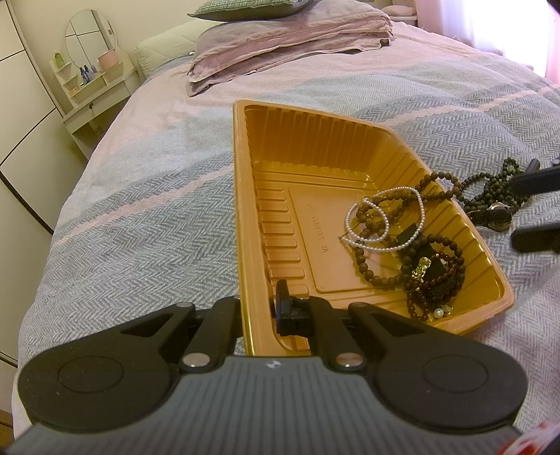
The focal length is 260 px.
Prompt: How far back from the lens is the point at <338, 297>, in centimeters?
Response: 18.9

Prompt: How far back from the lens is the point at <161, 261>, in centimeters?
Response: 31.1

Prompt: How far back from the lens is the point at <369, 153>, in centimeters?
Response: 31.1

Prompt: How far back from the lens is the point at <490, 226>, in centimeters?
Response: 21.7

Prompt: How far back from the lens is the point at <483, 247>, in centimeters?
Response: 16.9

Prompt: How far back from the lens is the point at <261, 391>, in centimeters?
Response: 4.5

